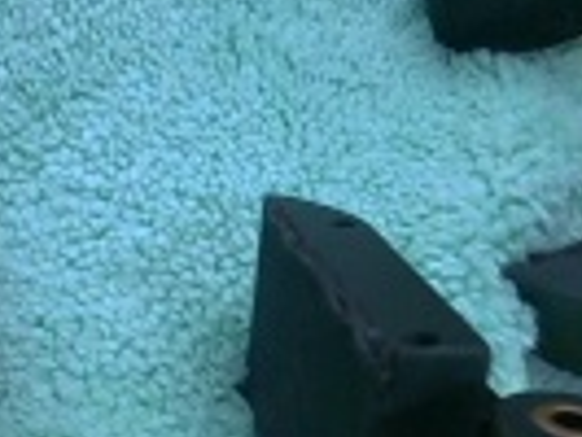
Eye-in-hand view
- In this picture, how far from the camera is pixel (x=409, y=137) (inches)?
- Along the camera's viewing axis, pixel (x=409, y=137) is 5.3in out.
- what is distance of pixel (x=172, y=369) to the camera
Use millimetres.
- Pixel (x=172, y=369) sits 98mm from the camera.
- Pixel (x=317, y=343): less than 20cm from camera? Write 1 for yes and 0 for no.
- 1
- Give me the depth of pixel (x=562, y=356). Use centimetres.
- From the viewpoint of this photo, pixel (x=562, y=356) is 12.6cm away.
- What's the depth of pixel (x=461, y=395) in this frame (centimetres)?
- Pixel (x=461, y=395) lies at roughly 7.5cm from the camera.
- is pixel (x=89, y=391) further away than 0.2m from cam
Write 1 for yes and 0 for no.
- 0
